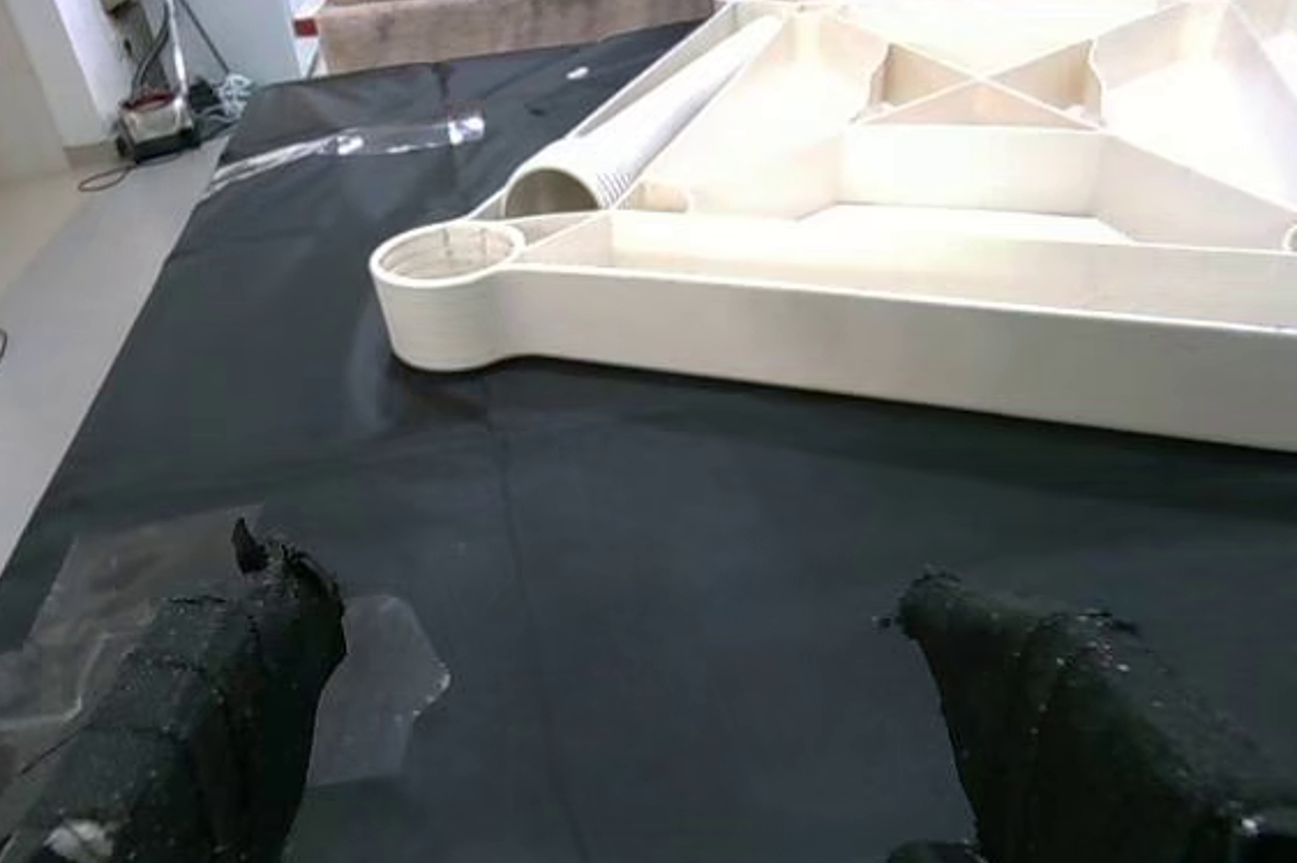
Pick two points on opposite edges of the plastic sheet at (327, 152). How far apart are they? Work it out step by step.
True size ≈ 16.4 cm
Edges: (216, 175), (483, 121)
Size in the image = √((483 − 216)² + (175 − 121)²) = 272 px
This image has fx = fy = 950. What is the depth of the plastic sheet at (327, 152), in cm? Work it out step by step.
Depth = focal length × true size / size in the image = 950 × 16.4 / 272 = 57.3 cm
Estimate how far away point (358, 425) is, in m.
0.32
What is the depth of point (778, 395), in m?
0.30
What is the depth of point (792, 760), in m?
0.19
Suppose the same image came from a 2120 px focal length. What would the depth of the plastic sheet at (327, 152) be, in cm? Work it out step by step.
Depth = focal length × true size / size in the image = 2120 × 16.4 / 272 = 127.8 cm
